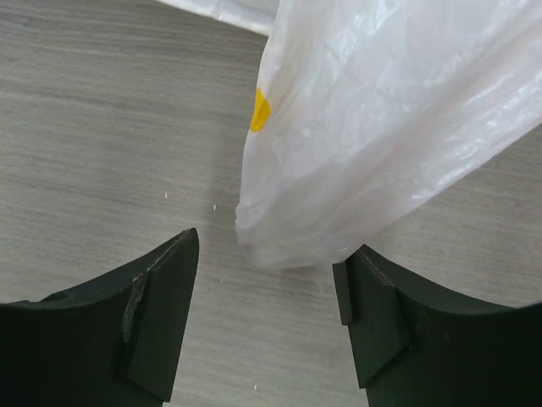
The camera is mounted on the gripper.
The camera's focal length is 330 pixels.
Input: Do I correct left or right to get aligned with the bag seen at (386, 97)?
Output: right
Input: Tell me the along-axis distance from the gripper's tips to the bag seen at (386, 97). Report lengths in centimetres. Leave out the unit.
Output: 0.9
